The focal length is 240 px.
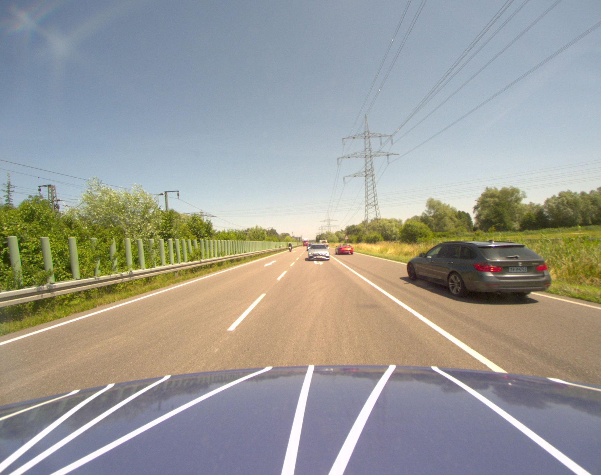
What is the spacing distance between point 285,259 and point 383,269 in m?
12.1

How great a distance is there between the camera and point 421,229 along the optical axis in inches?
1440

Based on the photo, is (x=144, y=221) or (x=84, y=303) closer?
(x=84, y=303)

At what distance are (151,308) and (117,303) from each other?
1.56m

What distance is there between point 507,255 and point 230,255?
710 inches

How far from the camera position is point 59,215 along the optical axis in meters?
12.3

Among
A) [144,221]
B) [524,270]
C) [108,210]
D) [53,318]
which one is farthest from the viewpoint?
[144,221]

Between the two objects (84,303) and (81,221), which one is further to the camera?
(81,221)

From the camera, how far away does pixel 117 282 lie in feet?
26.9

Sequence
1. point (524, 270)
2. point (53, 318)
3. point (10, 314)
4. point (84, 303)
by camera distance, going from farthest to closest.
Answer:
point (84, 303), point (53, 318), point (10, 314), point (524, 270)

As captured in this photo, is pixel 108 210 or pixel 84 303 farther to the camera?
pixel 108 210

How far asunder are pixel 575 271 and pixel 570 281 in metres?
0.20

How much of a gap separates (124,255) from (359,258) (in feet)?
57.4

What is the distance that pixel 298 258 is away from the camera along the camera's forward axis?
24.8m

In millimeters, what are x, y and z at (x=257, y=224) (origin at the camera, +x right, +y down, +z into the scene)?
(-8155, -2337, 46892)

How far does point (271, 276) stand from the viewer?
12.1m

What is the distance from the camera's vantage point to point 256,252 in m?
27.2

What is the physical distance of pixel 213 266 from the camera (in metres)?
16.4

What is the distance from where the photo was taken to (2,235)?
736 centimetres

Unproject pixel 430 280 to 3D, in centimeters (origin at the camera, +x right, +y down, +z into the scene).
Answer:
(412, 136, 731)

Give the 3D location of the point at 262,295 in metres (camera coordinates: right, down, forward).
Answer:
(-1.18, 1.88, 7.76)

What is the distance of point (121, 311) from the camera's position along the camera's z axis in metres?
6.74

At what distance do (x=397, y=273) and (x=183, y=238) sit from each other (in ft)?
49.2
